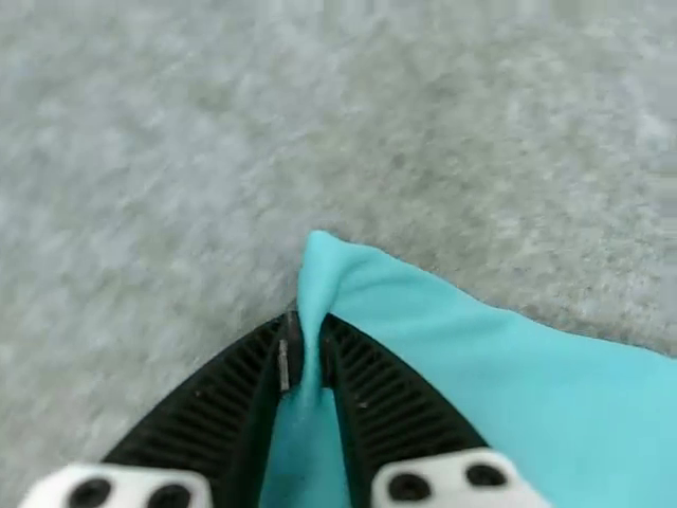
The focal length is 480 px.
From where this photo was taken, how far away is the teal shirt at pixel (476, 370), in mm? 136 mm, roughly.
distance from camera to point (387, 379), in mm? 99 mm.
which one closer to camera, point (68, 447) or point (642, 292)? Point (68, 447) is closer to the camera.
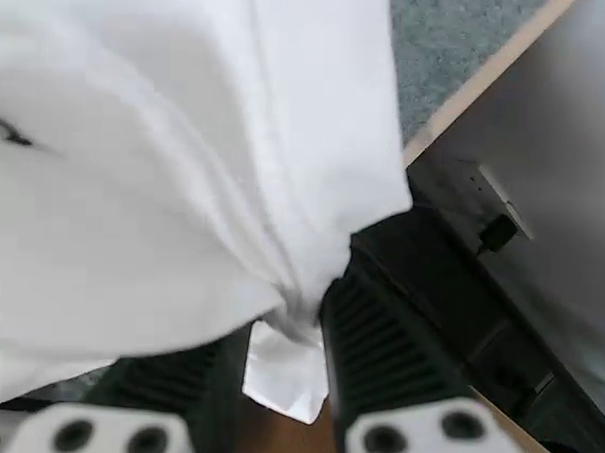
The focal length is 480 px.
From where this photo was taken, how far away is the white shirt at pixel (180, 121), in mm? 151 mm, roughly.
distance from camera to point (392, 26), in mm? 265 mm.
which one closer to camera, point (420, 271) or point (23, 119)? Point (23, 119) is closer to the camera.
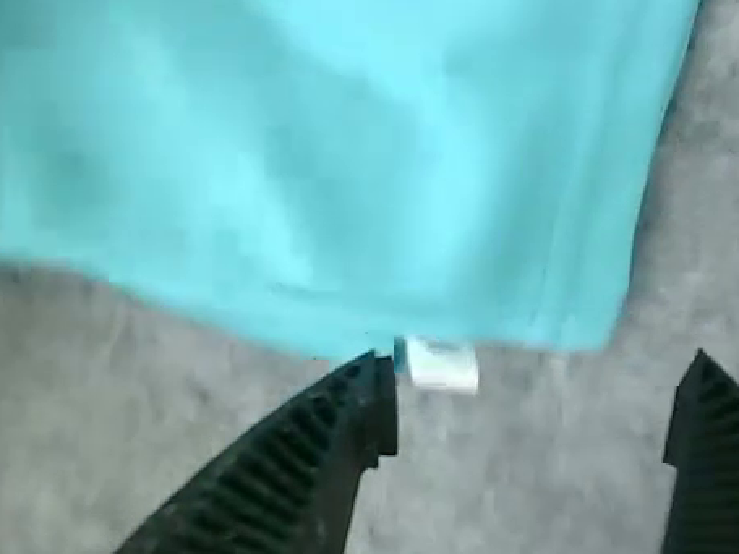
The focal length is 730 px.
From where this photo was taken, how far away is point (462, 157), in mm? 158 mm, roughly.
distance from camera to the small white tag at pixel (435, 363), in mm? 176 mm.
